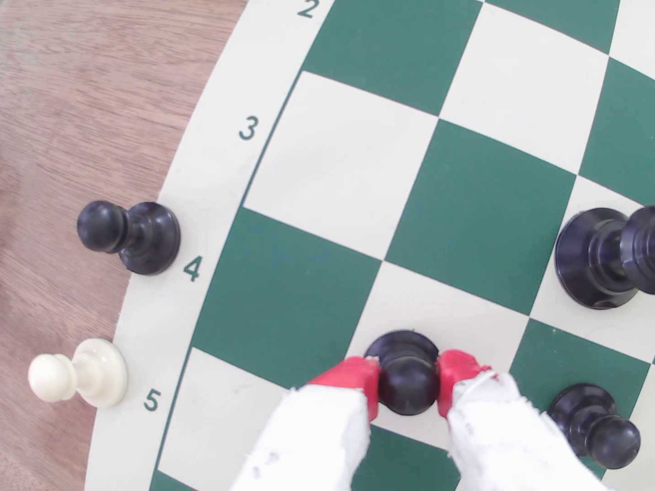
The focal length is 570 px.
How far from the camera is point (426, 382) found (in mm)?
104

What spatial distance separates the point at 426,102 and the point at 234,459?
102mm

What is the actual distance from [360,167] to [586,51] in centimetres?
7.0

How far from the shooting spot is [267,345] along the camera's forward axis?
133 mm

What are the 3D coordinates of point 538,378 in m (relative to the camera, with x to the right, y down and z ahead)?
(0.050, 0.032, 0.124)

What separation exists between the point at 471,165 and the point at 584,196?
0.030 meters

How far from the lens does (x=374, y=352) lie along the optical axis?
0.123 m

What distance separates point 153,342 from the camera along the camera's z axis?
0.137m

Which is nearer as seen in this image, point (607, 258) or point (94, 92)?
point (607, 258)

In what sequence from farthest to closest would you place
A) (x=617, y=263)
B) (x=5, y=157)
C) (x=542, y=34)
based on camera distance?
(x=5, y=157), (x=542, y=34), (x=617, y=263)

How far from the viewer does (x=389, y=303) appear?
0.427 ft

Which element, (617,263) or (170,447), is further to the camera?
(170,447)

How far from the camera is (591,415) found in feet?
0.364

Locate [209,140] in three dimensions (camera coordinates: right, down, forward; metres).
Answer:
(-0.031, -0.027, 0.139)

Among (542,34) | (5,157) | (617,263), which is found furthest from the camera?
(5,157)

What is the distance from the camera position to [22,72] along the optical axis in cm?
15.3

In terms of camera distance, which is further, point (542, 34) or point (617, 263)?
point (542, 34)

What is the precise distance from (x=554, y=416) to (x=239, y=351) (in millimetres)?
78

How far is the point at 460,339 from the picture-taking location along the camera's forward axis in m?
0.127

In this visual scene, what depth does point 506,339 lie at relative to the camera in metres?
0.126

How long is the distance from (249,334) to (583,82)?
0.107 metres

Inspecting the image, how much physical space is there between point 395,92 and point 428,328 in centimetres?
5.8

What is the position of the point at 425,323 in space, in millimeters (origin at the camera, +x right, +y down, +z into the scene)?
(23, 18, 129)
